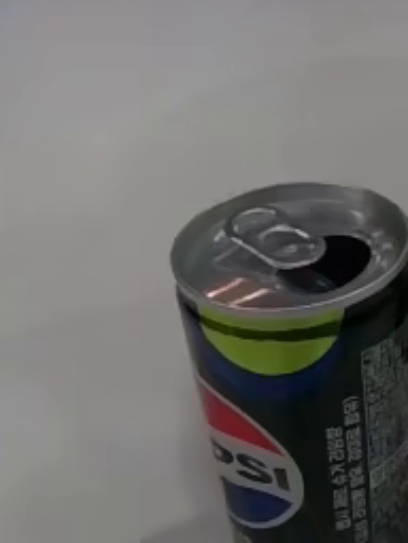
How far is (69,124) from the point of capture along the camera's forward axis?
53.4 centimetres

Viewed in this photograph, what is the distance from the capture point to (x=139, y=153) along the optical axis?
1.584 ft

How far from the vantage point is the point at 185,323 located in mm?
186

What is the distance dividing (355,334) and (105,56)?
49.8 centimetres

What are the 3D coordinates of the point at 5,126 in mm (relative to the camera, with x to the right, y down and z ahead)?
(-126, -92, 546)

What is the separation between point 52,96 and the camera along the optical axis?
0.576 metres

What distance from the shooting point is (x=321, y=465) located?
18.7cm

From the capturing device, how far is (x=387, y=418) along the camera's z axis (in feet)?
0.612

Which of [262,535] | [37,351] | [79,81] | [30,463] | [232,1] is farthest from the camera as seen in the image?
[232,1]

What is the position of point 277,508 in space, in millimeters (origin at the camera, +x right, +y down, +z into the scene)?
(18, 58, 199)

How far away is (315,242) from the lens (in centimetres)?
18.5

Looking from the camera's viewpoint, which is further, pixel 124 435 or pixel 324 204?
pixel 124 435

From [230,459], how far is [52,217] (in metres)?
0.263

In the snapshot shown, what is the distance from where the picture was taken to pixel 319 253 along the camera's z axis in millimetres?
181

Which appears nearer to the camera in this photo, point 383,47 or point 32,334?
point 32,334

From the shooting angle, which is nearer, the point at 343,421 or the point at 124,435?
the point at 343,421

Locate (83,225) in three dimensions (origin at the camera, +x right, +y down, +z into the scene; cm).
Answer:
(-6.0, -2.2, 42.5)

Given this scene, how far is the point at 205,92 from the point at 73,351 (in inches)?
10.02

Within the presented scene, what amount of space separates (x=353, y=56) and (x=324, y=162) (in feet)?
0.475

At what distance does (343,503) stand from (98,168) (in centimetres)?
31.7

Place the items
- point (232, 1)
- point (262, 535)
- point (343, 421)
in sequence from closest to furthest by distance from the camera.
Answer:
1. point (343, 421)
2. point (262, 535)
3. point (232, 1)

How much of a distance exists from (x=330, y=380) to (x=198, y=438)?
122 millimetres

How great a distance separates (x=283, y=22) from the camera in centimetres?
62.7
